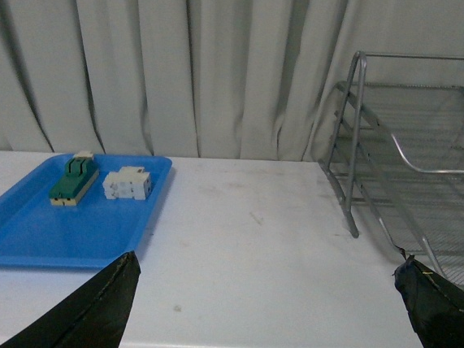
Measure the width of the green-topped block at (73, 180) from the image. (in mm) 54
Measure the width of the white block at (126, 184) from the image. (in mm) 84
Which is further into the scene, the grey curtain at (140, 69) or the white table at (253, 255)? grey curtain
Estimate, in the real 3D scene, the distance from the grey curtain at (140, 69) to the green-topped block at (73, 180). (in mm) 253
